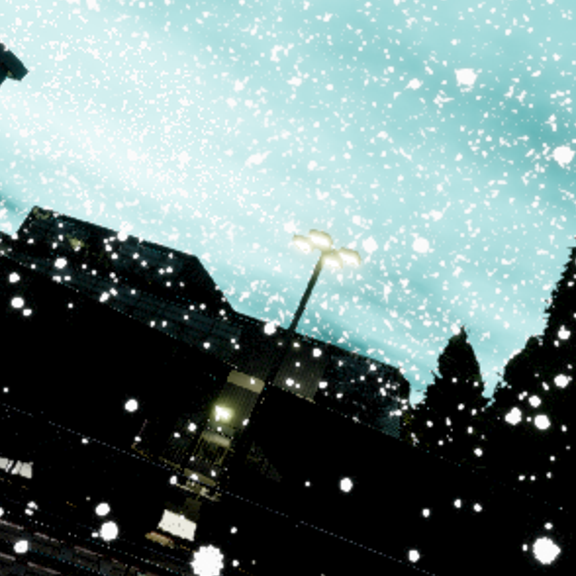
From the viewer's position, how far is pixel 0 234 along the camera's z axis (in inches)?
1269

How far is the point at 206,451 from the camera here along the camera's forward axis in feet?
83.3

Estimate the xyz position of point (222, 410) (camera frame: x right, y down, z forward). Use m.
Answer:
(-2.35, 4.59, 25.47)

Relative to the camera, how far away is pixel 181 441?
25.8 m

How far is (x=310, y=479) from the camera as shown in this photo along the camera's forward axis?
15645 millimetres

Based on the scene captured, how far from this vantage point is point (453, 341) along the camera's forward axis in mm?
25386

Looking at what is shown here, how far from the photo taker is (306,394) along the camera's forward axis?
81.7 ft

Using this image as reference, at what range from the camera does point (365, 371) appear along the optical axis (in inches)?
1211

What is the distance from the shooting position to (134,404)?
33.9 ft

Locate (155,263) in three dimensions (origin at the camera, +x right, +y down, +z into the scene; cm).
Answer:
(-653, -146, 3307)

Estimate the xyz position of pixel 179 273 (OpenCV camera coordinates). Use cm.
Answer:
(-522, -94, 3228)

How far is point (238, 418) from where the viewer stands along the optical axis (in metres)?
25.4
